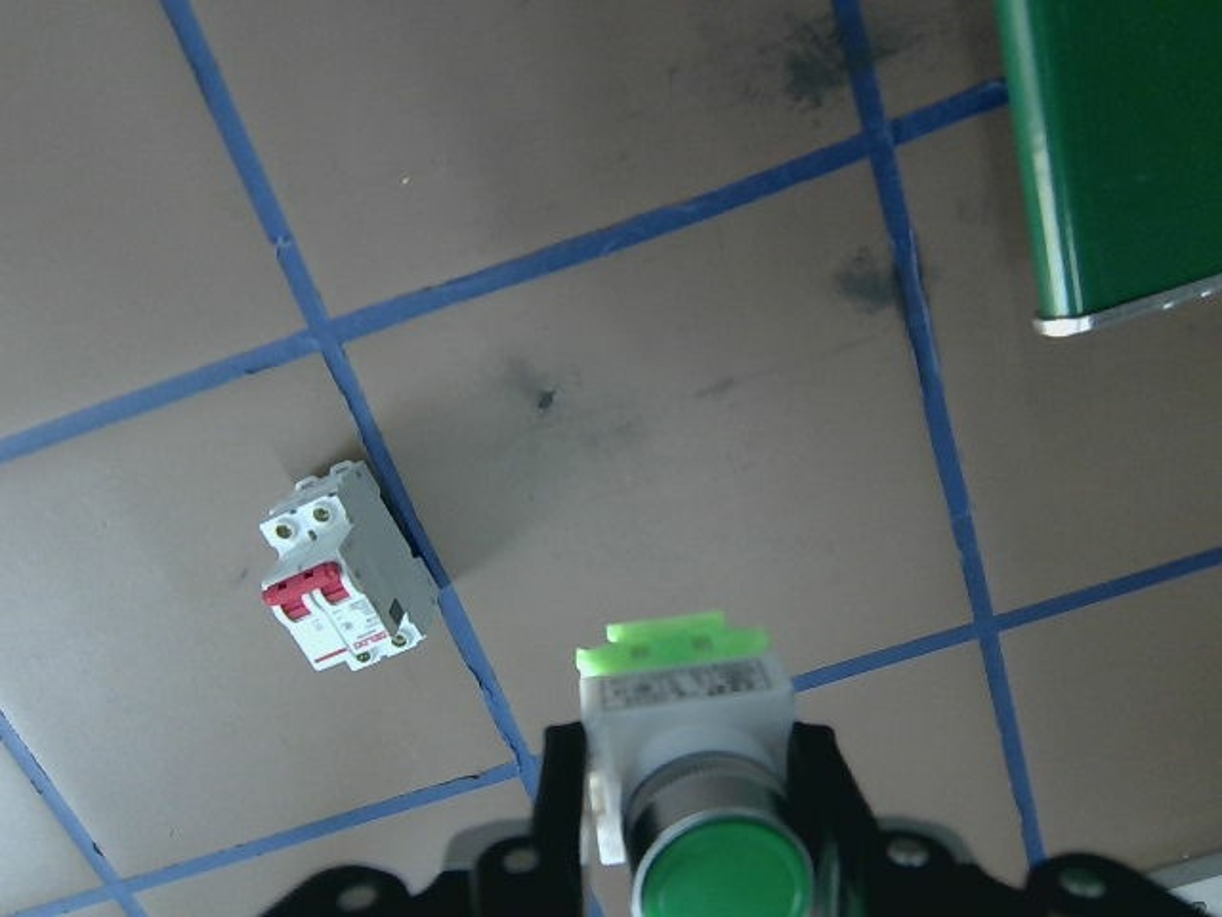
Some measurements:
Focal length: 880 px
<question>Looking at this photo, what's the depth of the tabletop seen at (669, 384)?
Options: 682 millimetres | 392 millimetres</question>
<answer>392 millimetres</answer>
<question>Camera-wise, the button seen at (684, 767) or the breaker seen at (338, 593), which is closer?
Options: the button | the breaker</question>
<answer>the button</answer>
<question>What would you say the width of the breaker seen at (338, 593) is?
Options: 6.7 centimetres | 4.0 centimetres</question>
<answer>6.7 centimetres</answer>
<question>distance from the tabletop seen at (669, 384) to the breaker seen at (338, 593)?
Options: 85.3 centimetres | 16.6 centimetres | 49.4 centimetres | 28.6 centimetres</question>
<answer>16.6 centimetres</answer>
